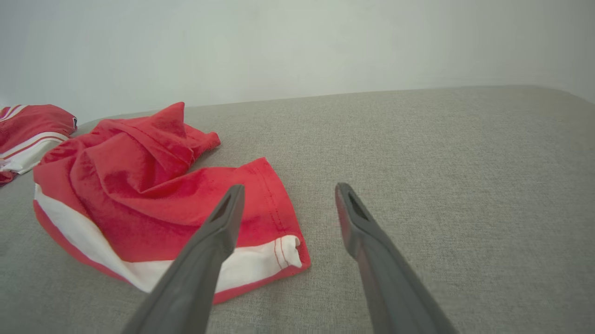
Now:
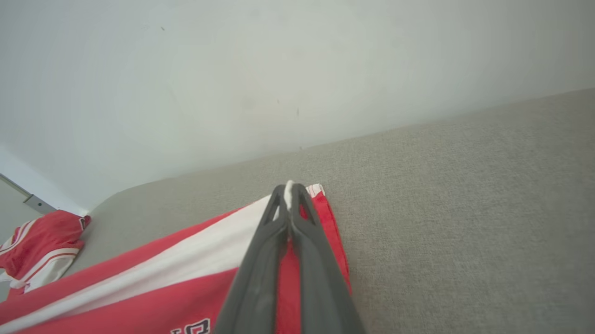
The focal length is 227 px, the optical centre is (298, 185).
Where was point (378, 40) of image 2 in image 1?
[378, 22]
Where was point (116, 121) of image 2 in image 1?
[119, 46]
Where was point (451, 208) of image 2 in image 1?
[422, 115]
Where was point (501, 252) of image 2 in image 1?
[453, 132]
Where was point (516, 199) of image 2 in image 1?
[464, 114]
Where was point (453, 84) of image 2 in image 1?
[426, 71]
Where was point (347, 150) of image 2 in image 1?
[345, 93]
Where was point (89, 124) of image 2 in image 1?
[87, 44]
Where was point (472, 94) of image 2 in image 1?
[438, 83]
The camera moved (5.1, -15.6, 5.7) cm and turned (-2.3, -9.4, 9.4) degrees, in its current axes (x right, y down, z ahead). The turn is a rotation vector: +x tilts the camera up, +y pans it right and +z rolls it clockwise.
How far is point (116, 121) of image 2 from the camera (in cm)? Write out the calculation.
Match in image 1: (119, 46)
Lens distortion: too large to triangulate
Depth by eye ~ 60.7 cm
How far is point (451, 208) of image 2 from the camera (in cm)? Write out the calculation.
Match in image 1: (422, 115)
Lens distortion: small
With the camera's turn undone = (422, 115) rotated by (2.3, 9.4, -9.4) degrees = (462, 71)
Parallax in y = 71 - 208 = -137 px
Pixels from centre = 71 - 185 = -114 px
Depth = (focal length * move down - pixels from centre * move ahead) / parallax = (227 * (-15.6) - (-114) * 5.7) / (-137) = (-3541.2 - (-649.8)) / (-137) = -2891.4 / (-137) = 21.1 cm
